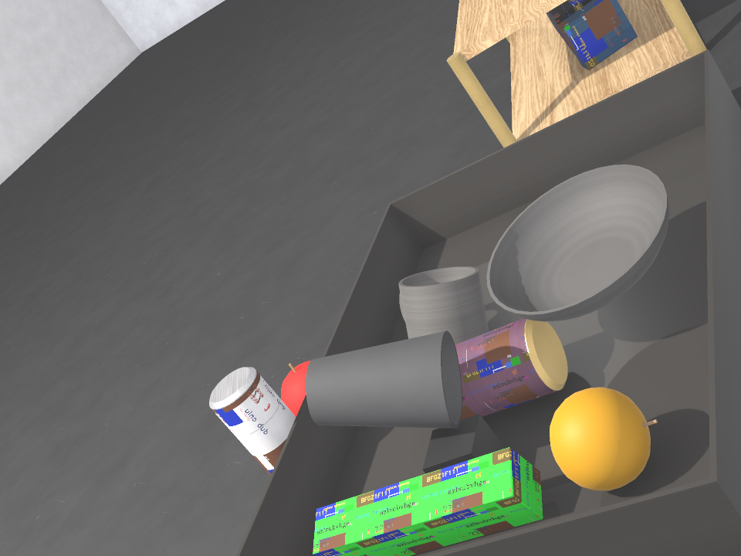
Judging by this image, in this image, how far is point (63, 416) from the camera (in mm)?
1619

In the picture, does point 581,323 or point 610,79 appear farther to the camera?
point 610,79

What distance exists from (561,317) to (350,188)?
2.770ft

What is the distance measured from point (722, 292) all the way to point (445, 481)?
0.245 meters

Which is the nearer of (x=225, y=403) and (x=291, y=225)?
(x=225, y=403)

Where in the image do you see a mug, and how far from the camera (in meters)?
(444, 303), 0.962 meters

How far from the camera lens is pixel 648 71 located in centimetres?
128.8

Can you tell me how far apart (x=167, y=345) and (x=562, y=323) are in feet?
2.544

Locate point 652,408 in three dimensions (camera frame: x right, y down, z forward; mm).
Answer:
(212, 98, 810)

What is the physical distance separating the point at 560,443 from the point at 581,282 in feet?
0.679

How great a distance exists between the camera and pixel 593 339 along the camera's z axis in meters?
0.929

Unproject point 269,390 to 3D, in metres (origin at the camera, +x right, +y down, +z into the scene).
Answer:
(-0.091, 0.102, 0.976)

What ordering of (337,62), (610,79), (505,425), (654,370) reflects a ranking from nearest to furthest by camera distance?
(654,370), (505,425), (610,79), (337,62)

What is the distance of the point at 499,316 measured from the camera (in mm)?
1060

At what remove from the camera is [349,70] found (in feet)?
7.488

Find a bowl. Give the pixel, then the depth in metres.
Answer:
(580,244), 0.945 metres

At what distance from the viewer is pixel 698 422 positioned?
768 millimetres

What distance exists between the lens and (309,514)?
940mm

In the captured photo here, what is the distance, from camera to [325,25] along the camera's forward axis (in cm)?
285.2
